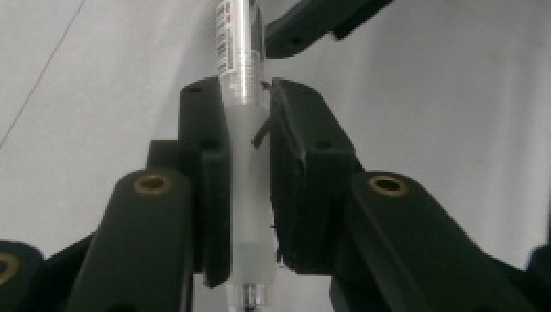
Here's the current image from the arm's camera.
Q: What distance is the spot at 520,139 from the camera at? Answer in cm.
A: 20.4 centimeters
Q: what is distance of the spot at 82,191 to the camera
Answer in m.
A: 0.142 meters
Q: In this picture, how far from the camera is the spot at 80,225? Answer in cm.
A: 13.8 centimeters
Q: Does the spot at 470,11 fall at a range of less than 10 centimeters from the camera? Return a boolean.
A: false
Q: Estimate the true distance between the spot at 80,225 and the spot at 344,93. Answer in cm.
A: 11.0 centimeters
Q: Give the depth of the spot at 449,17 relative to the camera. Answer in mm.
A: 212 millimeters
